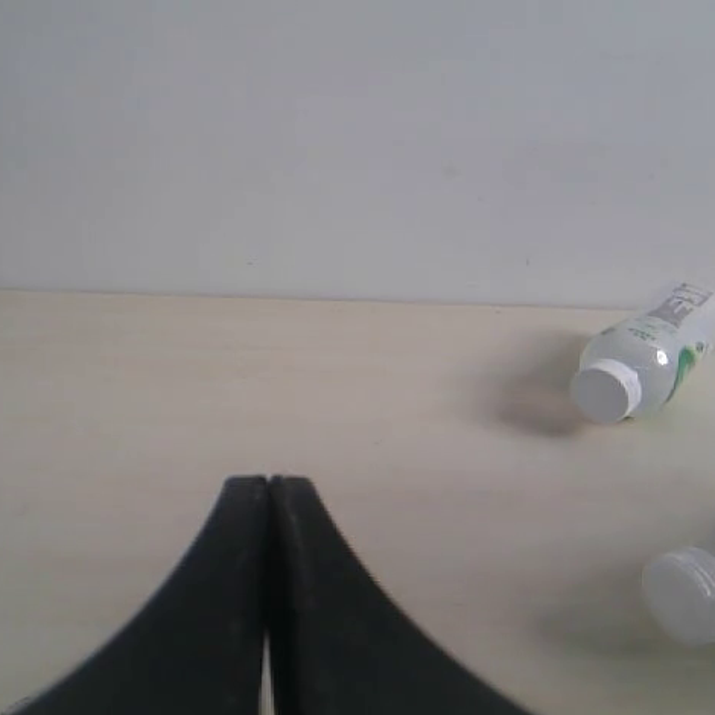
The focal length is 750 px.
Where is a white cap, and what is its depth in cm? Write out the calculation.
Location: (607, 391)
Endpoints: (583, 413), (630, 367)
Span in the image = √((630 - 583)² + (413 - 367)²) = 66 px
Physical span ≈ 4.2 cm
Distance from the camera = focal length × physical span / span in the image = 750 × 4.2 / 66 = 47.7 cm
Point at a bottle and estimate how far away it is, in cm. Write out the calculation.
Location: (633, 365)
Endpoints: (628, 318), (676, 390)
Span in the image = √((676 - 628)² + (390 - 318)²) = 87 px
Physical span ≈ 5.7 cm
Distance from the camera = focal length × physical span / span in the image = 750 × 5.7 / 87 = 49.1 cm
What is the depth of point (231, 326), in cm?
65.1
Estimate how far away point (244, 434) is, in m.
0.506
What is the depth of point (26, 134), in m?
0.638
